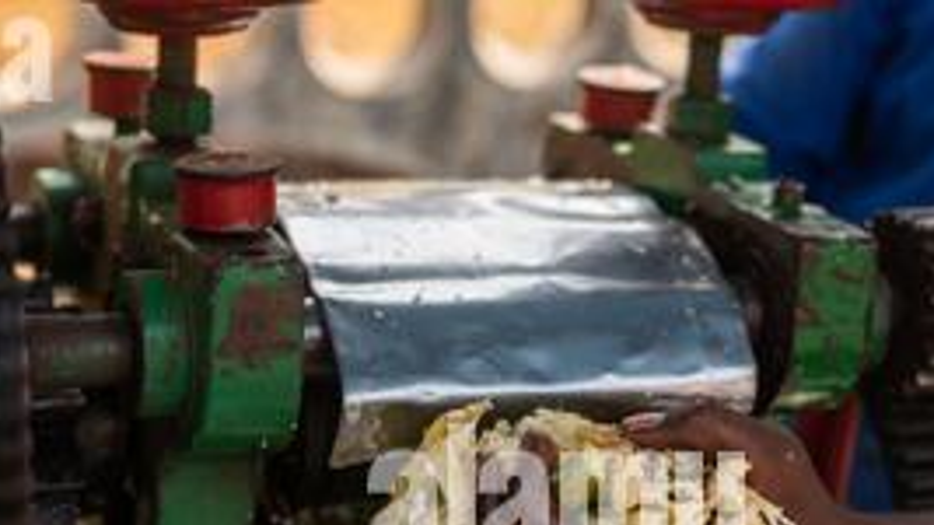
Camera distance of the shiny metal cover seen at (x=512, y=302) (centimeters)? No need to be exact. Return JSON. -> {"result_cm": 125}
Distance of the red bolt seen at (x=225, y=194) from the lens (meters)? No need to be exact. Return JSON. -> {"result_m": 1.20}
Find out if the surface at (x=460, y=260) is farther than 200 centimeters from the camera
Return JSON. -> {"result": false}
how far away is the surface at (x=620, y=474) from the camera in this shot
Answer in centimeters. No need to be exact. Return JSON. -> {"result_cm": 115}
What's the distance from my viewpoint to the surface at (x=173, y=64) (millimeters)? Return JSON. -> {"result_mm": 1294}
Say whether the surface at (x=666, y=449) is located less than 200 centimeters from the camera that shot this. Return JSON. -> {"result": true}
